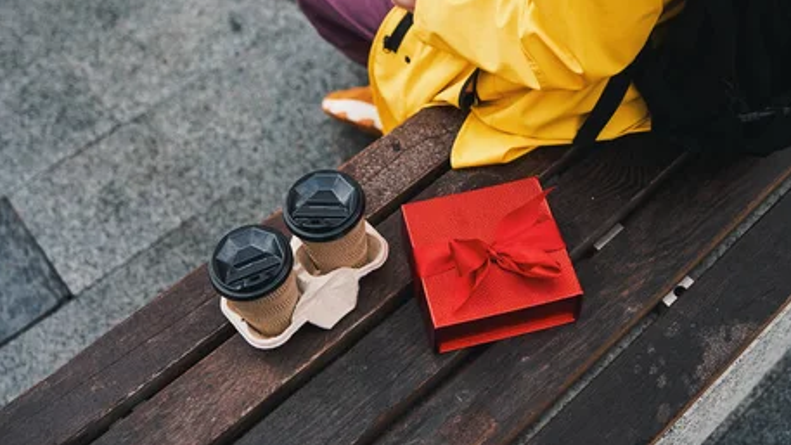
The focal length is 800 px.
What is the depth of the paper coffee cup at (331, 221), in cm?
129.7
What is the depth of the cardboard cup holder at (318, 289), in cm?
136.6
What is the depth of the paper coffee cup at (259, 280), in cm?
124.3
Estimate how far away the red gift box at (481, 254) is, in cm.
134.6
